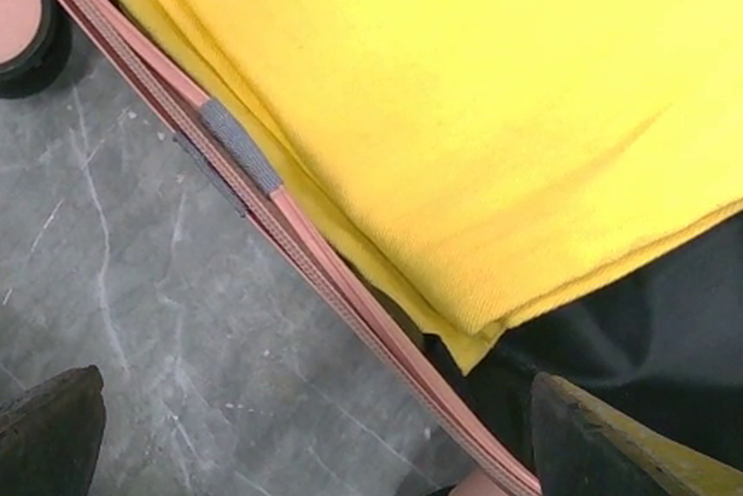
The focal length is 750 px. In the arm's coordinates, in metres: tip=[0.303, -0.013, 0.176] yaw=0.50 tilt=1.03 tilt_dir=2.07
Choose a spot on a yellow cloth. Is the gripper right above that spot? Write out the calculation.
Yellow cloth: pixel (531, 68)
Going straight down, the gripper lands at: (326, 397)
Offset right in the picture ≈ 0.075 m
Offset up in the picture ≈ 0.120 m
Picture right, in the arm's axes = (cos(yaw), sin(yaw)) = (cos(0.50), sin(0.50)) = (0.878, 0.479)
Picture up, in the arm's axes = (-sin(yaw), cos(yaw)) = (-0.479, 0.878)
Move = offset right × picture right + offset up × picture up = 0.075 × (0.878, 0.479) + 0.120 × (-0.479, 0.878) = (0.008, 0.141) m
Target = tip + move = (0.303, -0.013) + (0.008, 0.141) = (0.311, 0.128) m
Length of the move = √(0.008² + 0.141²) = 0.141 m
Lined up (within 0.02 m)? 0.141 ≥ 0.02, so no
